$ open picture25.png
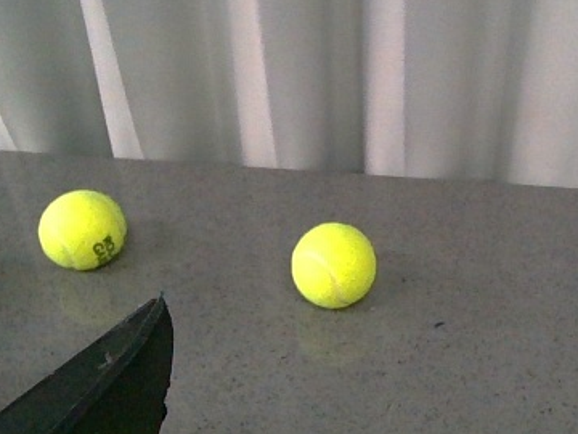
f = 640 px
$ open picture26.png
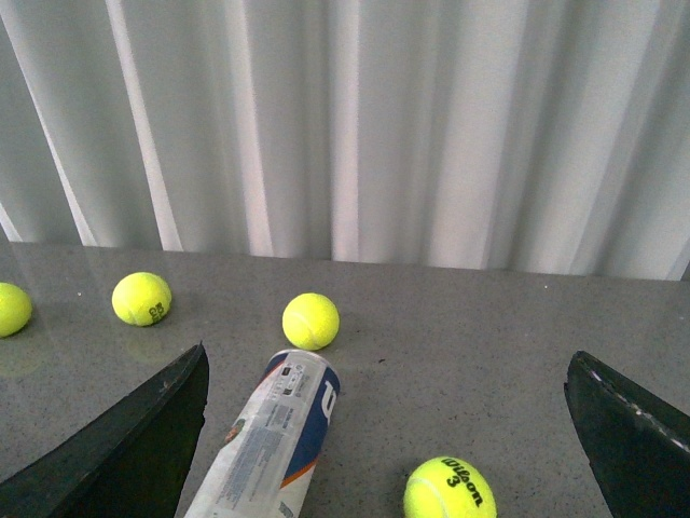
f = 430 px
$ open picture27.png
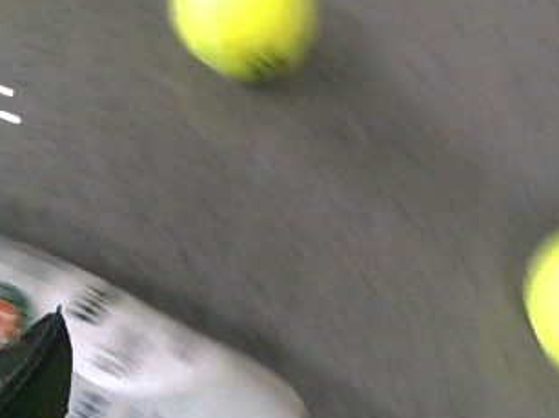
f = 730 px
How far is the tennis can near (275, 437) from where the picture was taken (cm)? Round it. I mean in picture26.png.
32 cm.
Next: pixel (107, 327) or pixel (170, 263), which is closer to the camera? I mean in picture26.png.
Pixel (107, 327).
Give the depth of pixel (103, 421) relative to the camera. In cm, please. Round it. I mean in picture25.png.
8 cm.
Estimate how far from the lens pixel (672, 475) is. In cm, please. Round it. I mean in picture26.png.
7 cm.
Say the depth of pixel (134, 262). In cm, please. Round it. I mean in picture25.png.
60 cm.
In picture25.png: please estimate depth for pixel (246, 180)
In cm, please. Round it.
72 cm.
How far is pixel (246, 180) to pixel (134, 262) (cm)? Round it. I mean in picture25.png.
17 cm.
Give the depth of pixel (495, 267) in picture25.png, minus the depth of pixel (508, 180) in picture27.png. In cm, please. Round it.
17 cm.
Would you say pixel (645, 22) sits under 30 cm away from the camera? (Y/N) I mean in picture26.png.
N.
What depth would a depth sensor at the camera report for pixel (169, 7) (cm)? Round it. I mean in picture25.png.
67 cm.
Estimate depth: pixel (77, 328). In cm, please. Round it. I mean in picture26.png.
56 cm.
